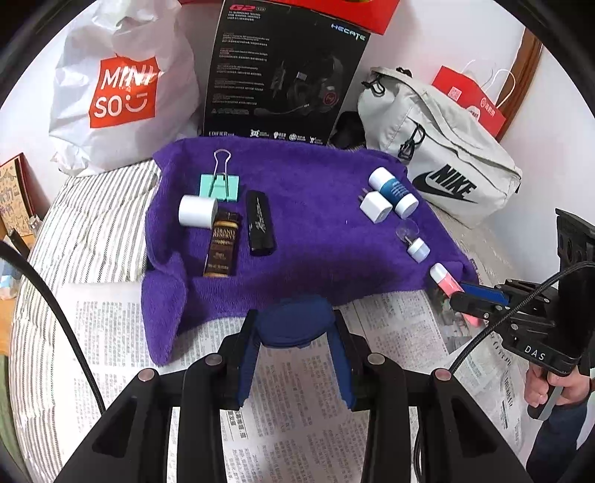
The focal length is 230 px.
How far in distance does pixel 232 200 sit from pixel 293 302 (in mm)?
162

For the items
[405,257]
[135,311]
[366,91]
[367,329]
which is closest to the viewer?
[135,311]

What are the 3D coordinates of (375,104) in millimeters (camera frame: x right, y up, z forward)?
(142, 269, 313)

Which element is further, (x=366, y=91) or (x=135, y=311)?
(x=366, y=91)

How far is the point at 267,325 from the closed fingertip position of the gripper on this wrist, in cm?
3.2

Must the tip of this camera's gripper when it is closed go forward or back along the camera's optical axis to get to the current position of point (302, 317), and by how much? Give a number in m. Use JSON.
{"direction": "back", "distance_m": 0.028}

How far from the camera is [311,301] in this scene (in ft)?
0.350

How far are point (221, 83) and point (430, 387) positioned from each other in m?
0.363

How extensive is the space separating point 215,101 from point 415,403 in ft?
1.204

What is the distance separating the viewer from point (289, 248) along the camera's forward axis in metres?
0.214

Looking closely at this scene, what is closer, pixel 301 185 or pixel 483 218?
pixel 301 185

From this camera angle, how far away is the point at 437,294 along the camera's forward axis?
235mm

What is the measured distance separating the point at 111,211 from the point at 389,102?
0.427 metres

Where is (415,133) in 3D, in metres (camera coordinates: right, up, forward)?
(0.189, 0.196, 0.278)

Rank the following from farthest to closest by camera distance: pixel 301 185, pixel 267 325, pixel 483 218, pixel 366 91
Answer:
pixel 483 218, pixel 366 91, pixel 301 185, pixel 267 325

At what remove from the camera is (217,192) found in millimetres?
223

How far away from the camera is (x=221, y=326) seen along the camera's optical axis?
0.524 feet

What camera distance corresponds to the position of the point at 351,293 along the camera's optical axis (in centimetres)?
19.0

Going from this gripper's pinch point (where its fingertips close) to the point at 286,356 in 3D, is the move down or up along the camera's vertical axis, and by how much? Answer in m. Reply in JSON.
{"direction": "down", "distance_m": 0.038}

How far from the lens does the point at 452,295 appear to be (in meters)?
0.168

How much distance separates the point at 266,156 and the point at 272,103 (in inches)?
3.73

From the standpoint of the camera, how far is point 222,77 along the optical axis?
223 mm

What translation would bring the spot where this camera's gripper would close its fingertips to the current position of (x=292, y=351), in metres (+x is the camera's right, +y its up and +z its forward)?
(-0.001, -0.035, 0.032)

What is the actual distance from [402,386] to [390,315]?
6.00 inches

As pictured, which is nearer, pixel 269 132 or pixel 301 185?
pixel 301 185

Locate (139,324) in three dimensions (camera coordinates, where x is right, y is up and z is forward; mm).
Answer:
(-118, -50, 140)

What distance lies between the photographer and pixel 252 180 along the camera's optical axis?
261 mm
